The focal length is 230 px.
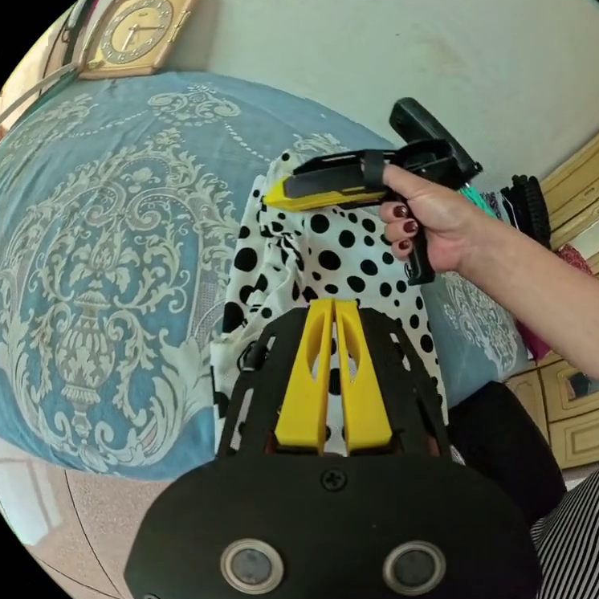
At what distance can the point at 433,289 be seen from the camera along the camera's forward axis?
508mm

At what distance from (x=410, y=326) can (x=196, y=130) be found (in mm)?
664

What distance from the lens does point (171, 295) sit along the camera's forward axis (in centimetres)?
27.2

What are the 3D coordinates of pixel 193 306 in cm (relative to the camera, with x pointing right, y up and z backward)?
(-13.7, -0.7, -27.8)

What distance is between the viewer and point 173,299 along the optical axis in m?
0.27

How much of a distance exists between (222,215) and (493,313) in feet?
2.90

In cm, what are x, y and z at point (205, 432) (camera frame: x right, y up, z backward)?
(-10.6, -14.1, -21.2)

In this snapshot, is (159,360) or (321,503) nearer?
(321,503)

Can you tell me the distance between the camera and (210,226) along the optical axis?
0.35m

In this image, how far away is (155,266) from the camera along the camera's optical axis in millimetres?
281

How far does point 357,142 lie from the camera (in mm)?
781

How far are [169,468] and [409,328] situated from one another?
1.342 feet

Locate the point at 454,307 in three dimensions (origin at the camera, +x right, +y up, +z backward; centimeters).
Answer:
(41.1, -1.6, -51.6)

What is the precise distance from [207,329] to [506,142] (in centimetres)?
188.4

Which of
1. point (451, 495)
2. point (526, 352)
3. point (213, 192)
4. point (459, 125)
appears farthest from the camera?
point (459, 125)

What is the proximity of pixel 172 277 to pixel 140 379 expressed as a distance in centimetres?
13.6

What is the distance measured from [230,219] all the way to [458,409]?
2.108 feet

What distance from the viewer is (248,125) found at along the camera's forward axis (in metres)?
0.54

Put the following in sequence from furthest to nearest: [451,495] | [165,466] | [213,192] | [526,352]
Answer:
[526,352], [213,192], [165,466], [451,495]

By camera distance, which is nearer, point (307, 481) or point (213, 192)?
point (307, 481)

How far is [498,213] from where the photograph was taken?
1022mm

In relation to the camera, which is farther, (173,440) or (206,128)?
(206,128)

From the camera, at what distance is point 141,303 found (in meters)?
0.25
